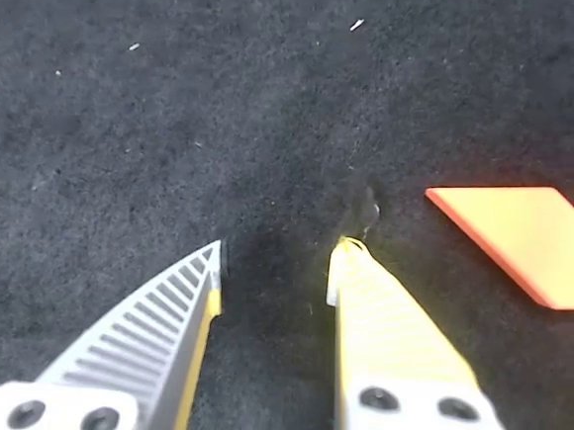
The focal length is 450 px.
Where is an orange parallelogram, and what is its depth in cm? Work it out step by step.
Position in the image: (519, 237)
Opposite edges: (491, 258), (557, 190)
Size in the image = √((557 - 491)² + (258 - 190)²) = 95 px
Real size ≈ 2.7 cm
Distance from the camera = focal length · real size / size in the image = 450 · 2.7 / 95 = 12.8 cm
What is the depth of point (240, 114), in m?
0.134
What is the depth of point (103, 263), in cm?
13.6
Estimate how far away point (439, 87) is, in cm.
13.3
